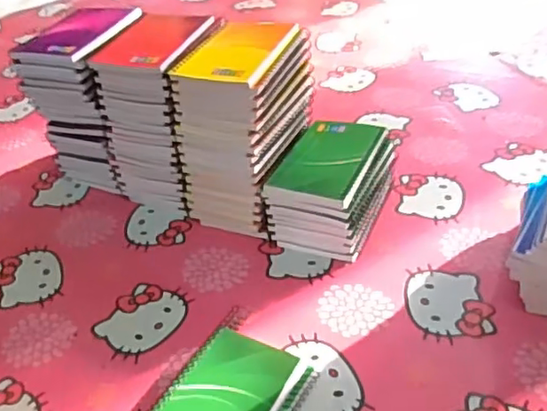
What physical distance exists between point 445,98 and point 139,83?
1.436 feet

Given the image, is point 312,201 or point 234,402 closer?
point 234,402

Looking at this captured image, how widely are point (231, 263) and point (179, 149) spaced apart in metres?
0.128

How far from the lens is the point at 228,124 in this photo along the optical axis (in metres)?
0.566

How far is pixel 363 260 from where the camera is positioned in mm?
589

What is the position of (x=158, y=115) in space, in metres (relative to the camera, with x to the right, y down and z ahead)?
(-0.117, -0.090, 0.611)

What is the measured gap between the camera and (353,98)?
855mm

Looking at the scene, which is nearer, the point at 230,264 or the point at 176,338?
the point at 176,338

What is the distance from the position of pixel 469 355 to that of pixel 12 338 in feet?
1.328

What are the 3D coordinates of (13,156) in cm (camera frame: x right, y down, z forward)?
(-35.1, -6.5, 80.7)

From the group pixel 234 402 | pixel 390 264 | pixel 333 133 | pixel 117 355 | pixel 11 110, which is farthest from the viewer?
pixel 11 110

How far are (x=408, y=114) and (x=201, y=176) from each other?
32.7cm

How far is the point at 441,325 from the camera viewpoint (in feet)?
1.689

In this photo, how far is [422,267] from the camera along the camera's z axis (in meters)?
0.576

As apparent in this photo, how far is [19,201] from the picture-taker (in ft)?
2.354

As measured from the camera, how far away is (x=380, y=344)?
1.655 ft

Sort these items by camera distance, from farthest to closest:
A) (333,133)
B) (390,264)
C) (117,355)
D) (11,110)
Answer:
(11,110)
(333,133)
(390,264)
(117,355)

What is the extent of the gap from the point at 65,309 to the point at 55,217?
153mm

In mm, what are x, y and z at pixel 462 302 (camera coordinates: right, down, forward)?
(169, 87, 535)

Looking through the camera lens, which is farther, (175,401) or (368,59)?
(368,59)

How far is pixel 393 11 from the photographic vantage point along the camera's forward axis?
1118 mm

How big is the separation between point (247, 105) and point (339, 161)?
12.5 cm

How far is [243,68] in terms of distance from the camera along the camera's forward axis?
1.818 feet
